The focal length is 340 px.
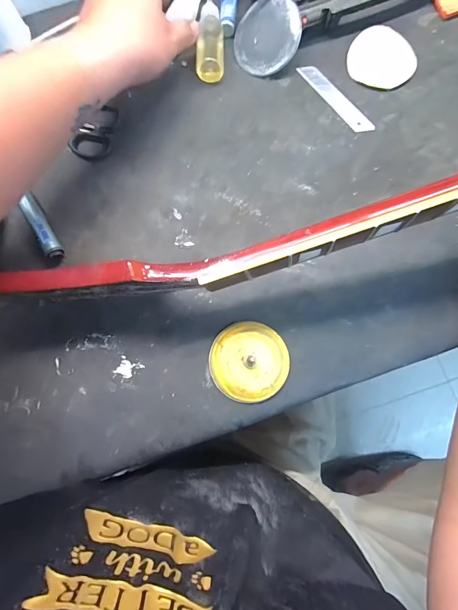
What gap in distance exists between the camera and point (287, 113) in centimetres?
37.0

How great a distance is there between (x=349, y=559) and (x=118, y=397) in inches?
9.53

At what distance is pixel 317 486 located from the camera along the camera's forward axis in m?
0.464

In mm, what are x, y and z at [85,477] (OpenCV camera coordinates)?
(-126, 152, 302)

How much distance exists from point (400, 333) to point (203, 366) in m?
0.187

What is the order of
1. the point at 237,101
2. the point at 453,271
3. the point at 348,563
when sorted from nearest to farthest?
the point at 348,563, the point at 453,271, the point at 237,101

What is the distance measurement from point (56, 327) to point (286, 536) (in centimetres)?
28.2

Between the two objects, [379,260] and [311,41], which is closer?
[379,260]

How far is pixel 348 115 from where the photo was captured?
0.364 metres

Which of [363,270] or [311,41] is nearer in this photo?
[363,270]

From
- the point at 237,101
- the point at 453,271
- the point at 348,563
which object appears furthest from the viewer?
the point at 237,101

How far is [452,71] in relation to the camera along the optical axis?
37.3 cm

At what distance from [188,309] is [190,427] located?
10.9 cm

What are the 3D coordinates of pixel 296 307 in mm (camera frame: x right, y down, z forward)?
(65, 2, 327)

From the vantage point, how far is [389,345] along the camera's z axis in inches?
12.56

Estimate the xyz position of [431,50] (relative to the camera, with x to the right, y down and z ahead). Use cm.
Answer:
(22.3, -28.0, 37.7)

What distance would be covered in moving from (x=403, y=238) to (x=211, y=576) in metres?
0.328

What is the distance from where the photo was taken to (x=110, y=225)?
0.350 m

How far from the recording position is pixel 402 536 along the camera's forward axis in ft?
1.393

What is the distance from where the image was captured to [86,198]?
0.355 metres

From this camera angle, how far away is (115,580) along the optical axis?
196 mm

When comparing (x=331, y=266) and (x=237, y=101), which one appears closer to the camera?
(x=331, y=266)

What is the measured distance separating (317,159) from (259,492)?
339 millimetres
